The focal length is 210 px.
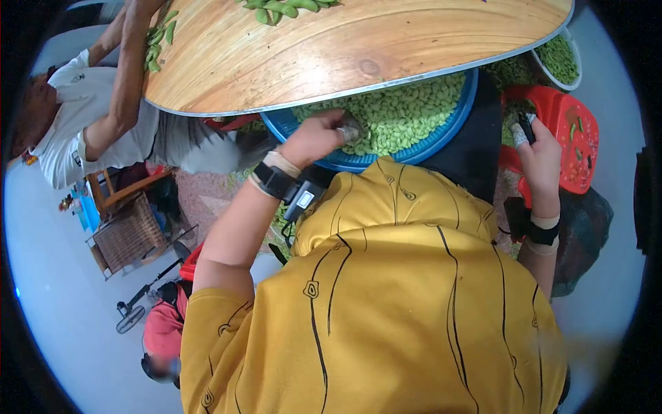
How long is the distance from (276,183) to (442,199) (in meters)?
0.21

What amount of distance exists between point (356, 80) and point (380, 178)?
0.14 m

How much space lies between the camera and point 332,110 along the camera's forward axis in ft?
0.99

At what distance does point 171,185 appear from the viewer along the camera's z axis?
1.52 metres

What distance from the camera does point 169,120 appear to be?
50.1 cm

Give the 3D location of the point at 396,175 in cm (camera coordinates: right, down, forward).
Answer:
(9.0, -3.3, 26.9)

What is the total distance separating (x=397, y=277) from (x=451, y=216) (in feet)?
0.40

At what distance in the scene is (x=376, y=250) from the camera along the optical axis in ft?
0.63

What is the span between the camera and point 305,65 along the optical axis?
190mm

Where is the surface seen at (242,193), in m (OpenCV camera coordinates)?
(-0.116, -0.010, 0.270)

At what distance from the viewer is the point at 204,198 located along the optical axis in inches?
56.33

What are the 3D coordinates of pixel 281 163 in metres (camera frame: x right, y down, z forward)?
(-0.062, -0.051, 0.276)

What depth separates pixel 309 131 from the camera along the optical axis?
28.7 cm

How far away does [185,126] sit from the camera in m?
0.51

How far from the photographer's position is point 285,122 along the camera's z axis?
1.317 ft

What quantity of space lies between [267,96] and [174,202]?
1.92 metres
